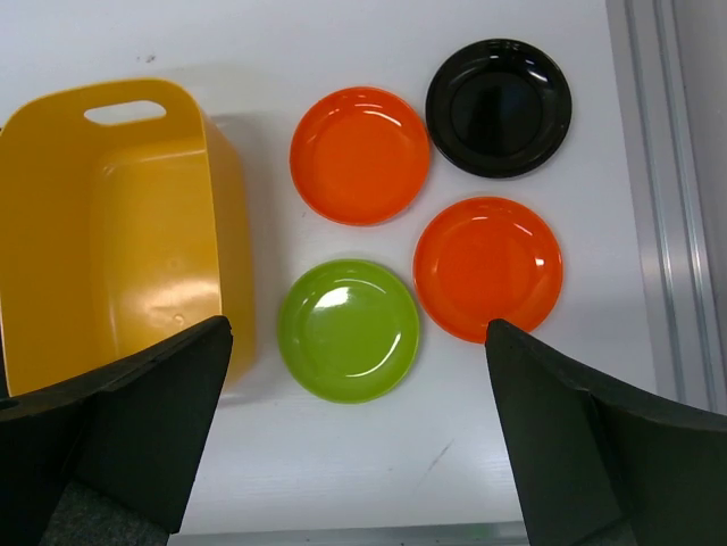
The vertical direction in the picture that takes the black plate located at (498,97) to the orange plate located at (489,262) is down.
To avoid the orange plate located at (489,262), the gripper should sidestep left.
To line up with the gripper, the black plate located at (498,97) must be moved to the left in this image.
